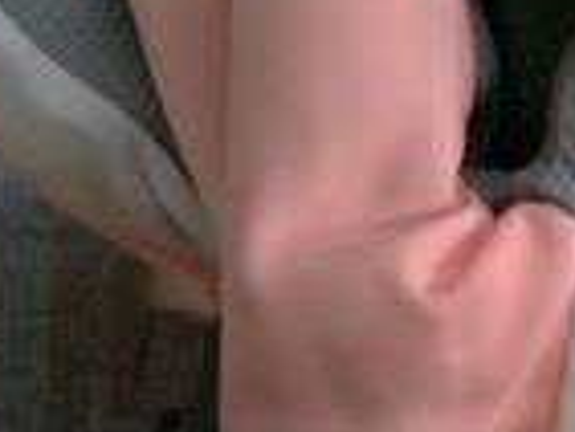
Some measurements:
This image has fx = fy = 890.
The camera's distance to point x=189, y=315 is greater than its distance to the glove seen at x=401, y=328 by 0.143 meters.
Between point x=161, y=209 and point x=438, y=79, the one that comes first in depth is point x=438, y=79.
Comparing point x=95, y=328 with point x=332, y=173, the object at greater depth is point x=95, y=328.
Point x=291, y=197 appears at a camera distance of 0.067 meters.
